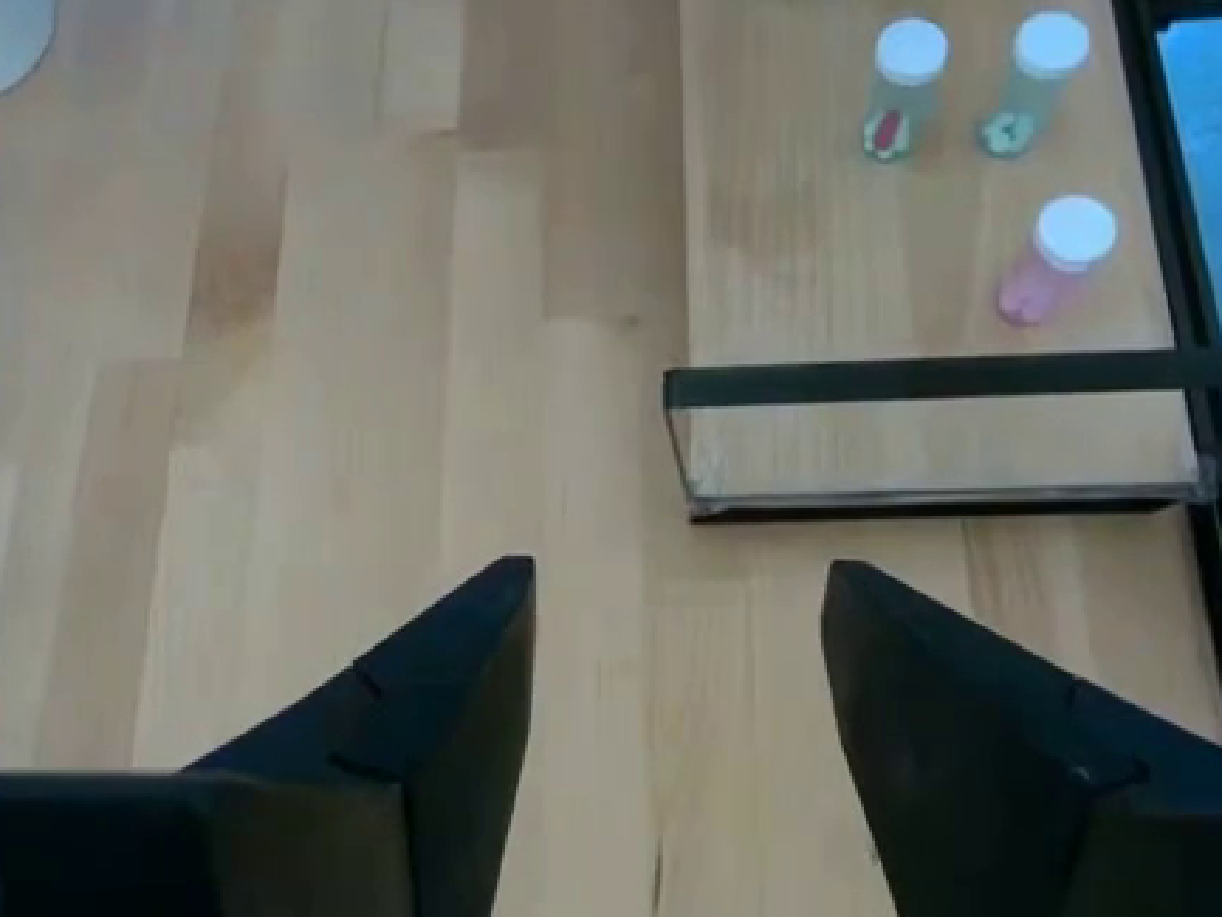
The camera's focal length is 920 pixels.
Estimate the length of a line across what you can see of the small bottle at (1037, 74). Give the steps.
Physical size: about 6.5 cm
Edge pixels: (996, 157), (1067, 16)
Size in the image = sqrt((1067 - 996)^2 + (157 - 16)^2) = 158 px
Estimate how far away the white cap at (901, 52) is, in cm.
35.5
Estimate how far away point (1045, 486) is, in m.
0.357
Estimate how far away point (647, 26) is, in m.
0.497
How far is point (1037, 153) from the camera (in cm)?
39.7
